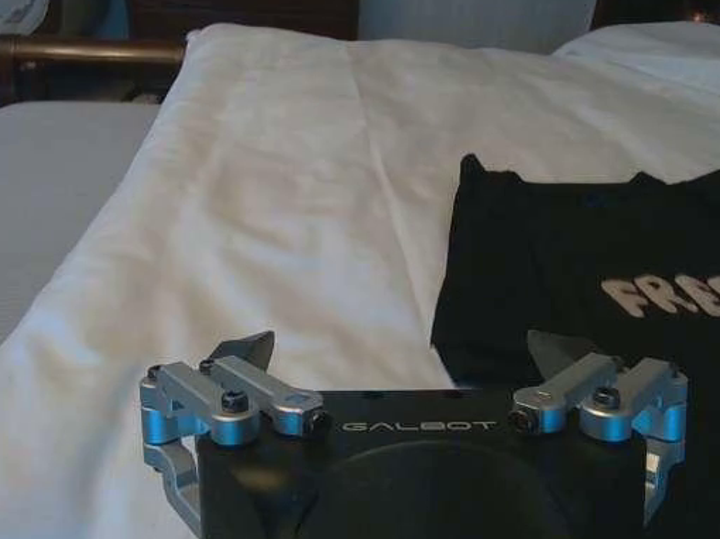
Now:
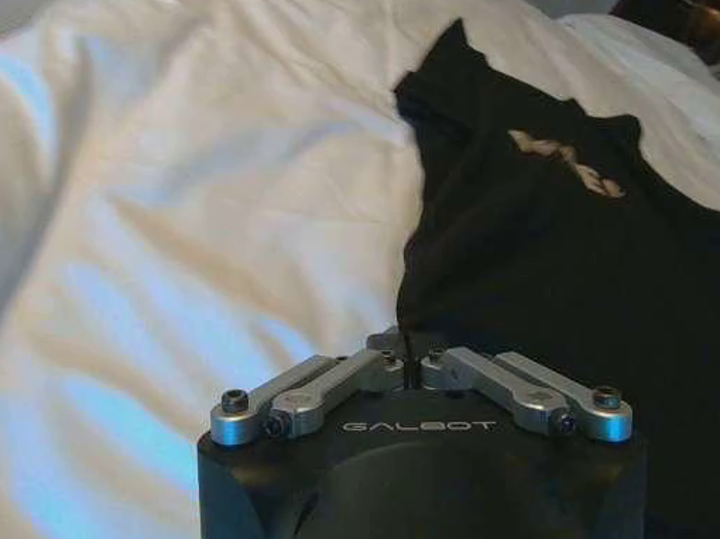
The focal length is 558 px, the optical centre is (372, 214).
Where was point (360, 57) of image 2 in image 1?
[369, 278]
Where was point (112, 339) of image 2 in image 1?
out of view
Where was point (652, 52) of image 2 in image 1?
[678, 49]
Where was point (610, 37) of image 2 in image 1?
[622, 51]
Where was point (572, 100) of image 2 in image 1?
[641, 175]
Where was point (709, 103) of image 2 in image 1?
out of view
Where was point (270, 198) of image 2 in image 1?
out of view
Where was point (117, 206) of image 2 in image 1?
out of view
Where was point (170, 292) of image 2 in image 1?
out of view
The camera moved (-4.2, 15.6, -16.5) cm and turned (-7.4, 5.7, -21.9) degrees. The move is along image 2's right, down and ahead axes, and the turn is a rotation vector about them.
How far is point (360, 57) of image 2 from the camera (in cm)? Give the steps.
Same point in image 1: (369, 278)
Lens distortion: small
With the camera's turn undone = (369, 278) rotated by (7.4, -5.7, 21.9) degrees = (305, 191)
Shift in y = 191 − 57 = 134 px
Pixels from centre = 191 − 214 = -23 px
Depth = (focal length × move down − pixels from centre × move ahead) / shift = (558 × 15.6 − (-23) × (-16.5)) / 134 = (8704.8 − 379.5) / 134 = 8325.3 / 134 = 62.1 cm
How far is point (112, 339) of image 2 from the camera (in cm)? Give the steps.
Same point in image 1: out of view, so can't triangulate
Depth by eye ≈ 26.5 cm
